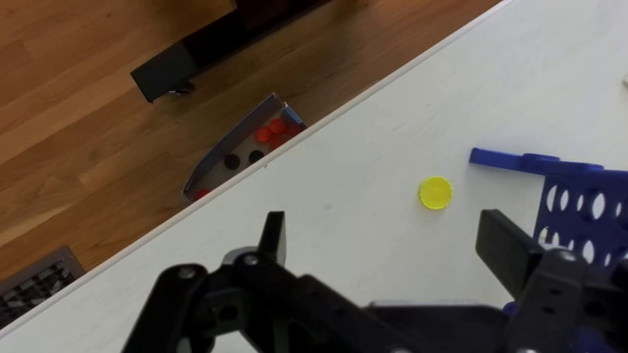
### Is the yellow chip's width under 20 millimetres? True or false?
False.

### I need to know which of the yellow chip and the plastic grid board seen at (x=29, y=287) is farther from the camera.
The plastic grid board.

